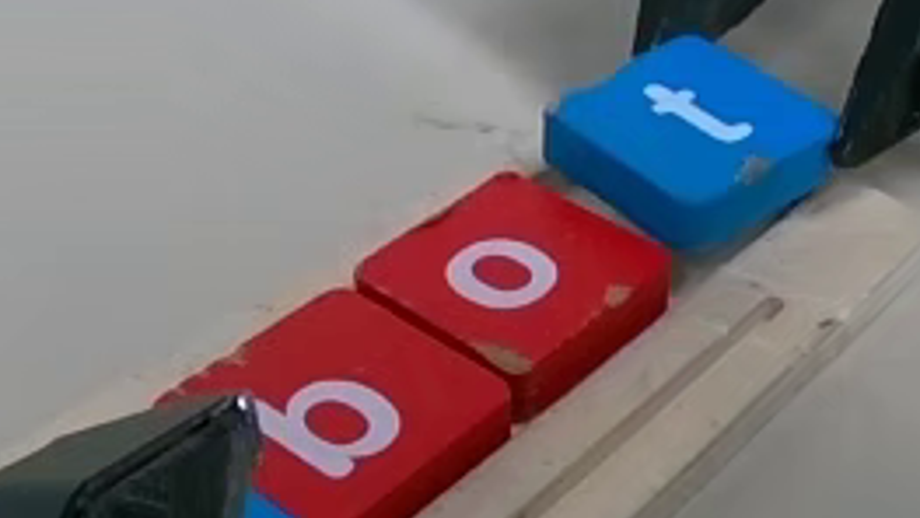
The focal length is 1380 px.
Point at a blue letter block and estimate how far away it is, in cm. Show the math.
Position in the image: (697, 145)
Opposite edges: (602, 81), (788, 205)
Apparent size = √((788 − 602)² + (205 − 81)²) = 224 px
Physical size ≈ 3.2 cm
Depth = focal length × physical size ÷ apparent size = 1380 × 3.2 ÷ 224 = 19.7 cm
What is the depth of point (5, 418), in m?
0.16
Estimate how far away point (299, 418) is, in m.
0.15
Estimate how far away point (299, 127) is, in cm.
21.5
